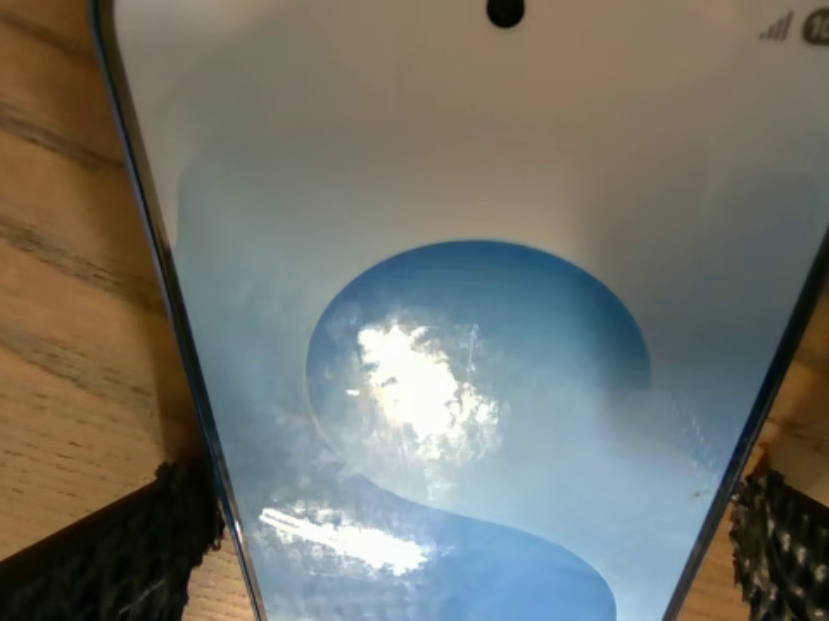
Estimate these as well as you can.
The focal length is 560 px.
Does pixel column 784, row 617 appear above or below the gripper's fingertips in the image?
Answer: Below
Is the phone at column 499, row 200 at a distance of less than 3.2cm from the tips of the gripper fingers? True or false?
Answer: False
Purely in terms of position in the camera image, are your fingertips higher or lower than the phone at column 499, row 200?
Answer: Lower
